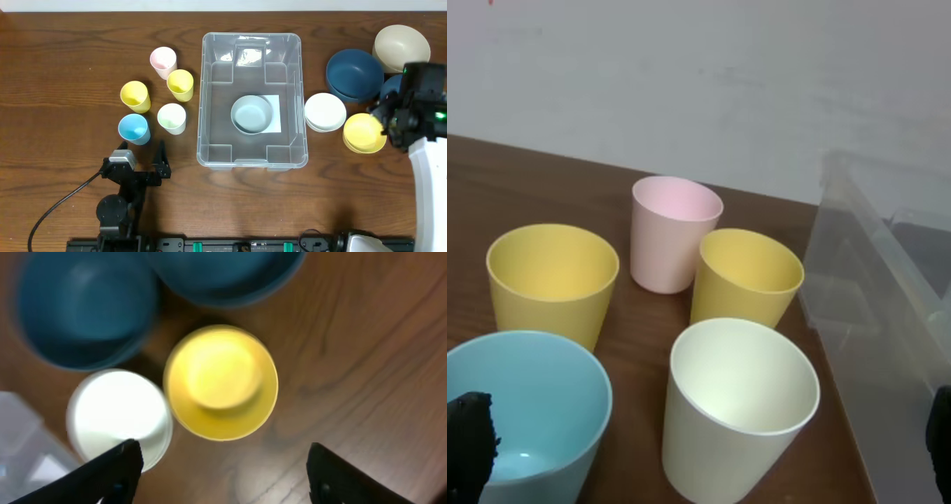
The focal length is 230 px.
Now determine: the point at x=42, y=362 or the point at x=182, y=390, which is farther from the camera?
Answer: In terms of distance to the camera, between the point at x=42, y=362 and the point at x=182, y=390 the larger belongs to the point at x=42, y=362.
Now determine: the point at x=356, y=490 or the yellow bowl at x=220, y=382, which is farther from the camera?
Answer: In terms of distance to the camera, between the point at x=356, y=490 and the yellow bowl at x=220, y=382 the larger belongs to the yellow bowl at x=220, y=382.
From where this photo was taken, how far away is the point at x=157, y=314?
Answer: The point at x=157, y=314 lies at roughly 297 millimetres from the camera.
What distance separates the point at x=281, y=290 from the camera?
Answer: The point at x=281, y=290 lies at roughly 278 millimetres from the camera.
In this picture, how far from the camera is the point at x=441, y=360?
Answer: From the look of it, the point at x=441, y=360 is 258 millimetres from the camera.
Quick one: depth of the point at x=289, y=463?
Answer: Relative to the camera, the point at x=289, y=463 sits at a depth of 278 millimetres.
